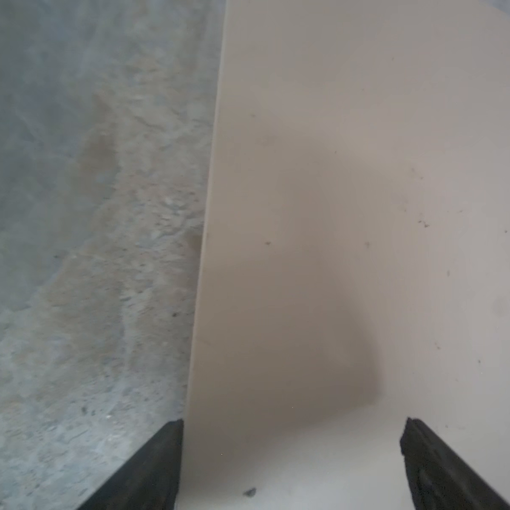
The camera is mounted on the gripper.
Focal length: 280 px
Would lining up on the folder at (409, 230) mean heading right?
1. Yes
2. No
1. Yes
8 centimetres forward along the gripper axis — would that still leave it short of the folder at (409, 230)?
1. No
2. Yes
1. No
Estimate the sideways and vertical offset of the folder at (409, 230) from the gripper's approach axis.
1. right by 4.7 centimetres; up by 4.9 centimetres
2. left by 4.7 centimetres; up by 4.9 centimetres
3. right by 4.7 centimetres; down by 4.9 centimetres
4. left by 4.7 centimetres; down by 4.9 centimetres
1. right by 4.7 centimetres; up by 4.9 centimetres
